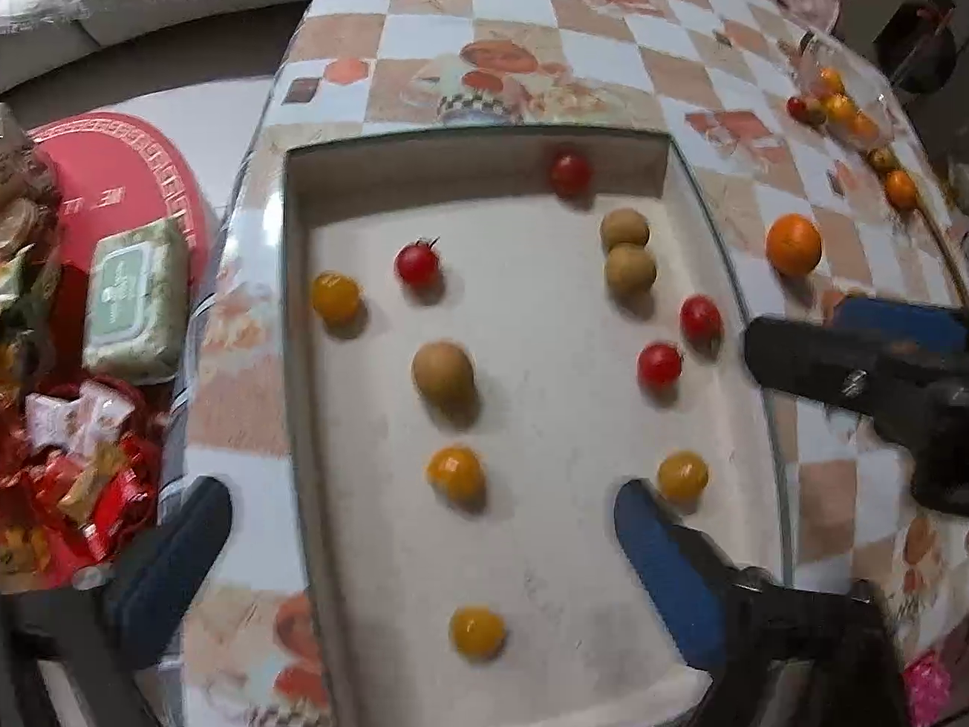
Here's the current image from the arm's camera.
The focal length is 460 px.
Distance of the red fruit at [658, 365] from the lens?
0.187 m
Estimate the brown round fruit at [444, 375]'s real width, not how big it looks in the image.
0.025 m
